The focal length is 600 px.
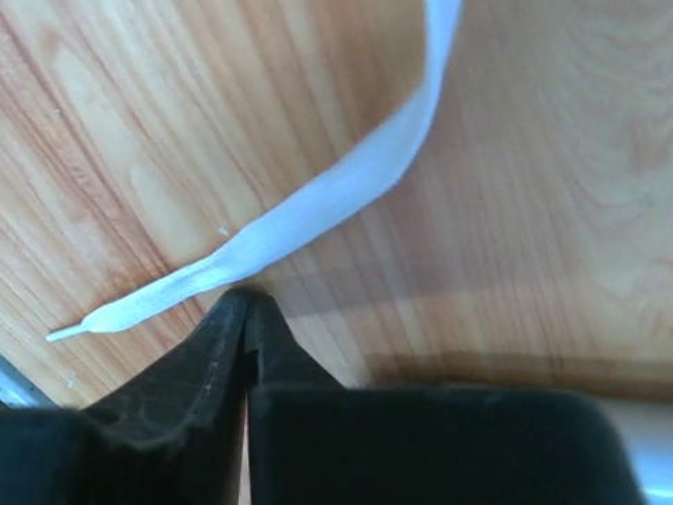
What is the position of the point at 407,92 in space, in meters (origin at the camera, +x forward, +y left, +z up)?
(0.107, -0.012, 0.029)

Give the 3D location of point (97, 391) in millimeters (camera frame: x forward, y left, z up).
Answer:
(181, 75, -44)

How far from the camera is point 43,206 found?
0.126m

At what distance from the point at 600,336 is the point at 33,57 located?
0.473ft

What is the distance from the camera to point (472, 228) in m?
0.131

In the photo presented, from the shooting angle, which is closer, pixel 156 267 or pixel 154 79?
pixel 154 79

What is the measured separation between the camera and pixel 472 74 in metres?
0.105

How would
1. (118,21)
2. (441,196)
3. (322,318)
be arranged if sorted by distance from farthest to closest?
(322,318) > (441,196) > (118,21)

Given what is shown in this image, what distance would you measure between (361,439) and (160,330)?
0.444 ft

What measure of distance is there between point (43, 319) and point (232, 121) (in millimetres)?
87

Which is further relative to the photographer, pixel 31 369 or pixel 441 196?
pixel 31 369

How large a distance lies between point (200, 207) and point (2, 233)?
50 millimetres

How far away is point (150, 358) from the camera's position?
168 millimetres

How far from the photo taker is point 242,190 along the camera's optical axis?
4.84 inches

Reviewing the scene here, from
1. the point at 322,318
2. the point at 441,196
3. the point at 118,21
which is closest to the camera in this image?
the point at 118,21

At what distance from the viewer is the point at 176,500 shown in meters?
0.052

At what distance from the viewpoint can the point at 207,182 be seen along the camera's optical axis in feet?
0.398

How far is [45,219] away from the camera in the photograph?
129mm

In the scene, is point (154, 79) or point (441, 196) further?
point (441, 196)

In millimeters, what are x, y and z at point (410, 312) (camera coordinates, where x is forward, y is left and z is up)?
(151, -18, -15)

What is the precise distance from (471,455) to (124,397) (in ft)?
0.201

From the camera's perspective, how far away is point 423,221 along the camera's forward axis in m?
0.130

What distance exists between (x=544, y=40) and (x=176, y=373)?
8.0cm
